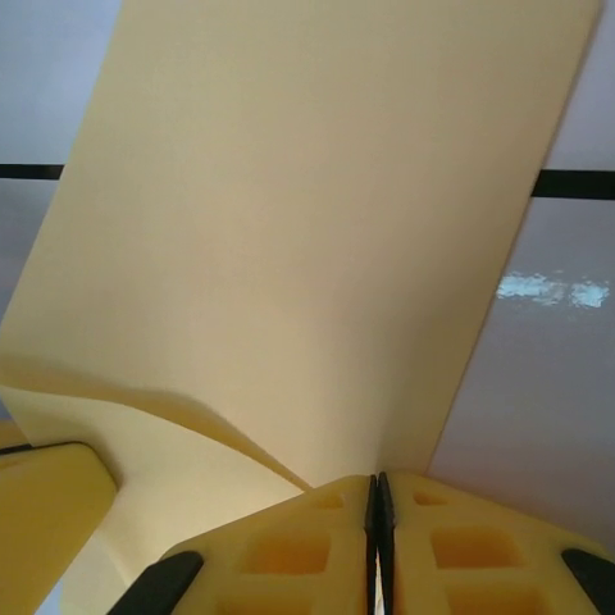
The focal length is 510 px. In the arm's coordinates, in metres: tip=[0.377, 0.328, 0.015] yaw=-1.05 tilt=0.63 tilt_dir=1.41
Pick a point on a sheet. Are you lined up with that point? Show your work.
Sheet: at (308, 218)
Spot straight below the gripper: (384, 496)
Offset right in the picture ≈ -0.014 m
Offset up in the picture ≈ 0.053 m
Picture right, in the arm's axes = (cos(yaw), sin(yaw)) = (cos(-1.05), sin(-1.05)) = (0.498, -0.867)
Picture up, in the arm's axes = (-sin(yaw), cos(yaw)) = (0.867, 0.498)
Move = offset right × picture right + offset up × picture up = -0.014 × (0.498, -0.867) + 0.053 × (0.867, 0.498) = (0.039, 0.039) m
Target = tip + move = (0.377, 0.328) + (0.039, 0.039) = (0.416, 0.367) m
Distance to move = √(0.039² + 0.039²) = 0.055 m
Lined up (within 0.02 m)? 0.055 ≥ 0.02, so no
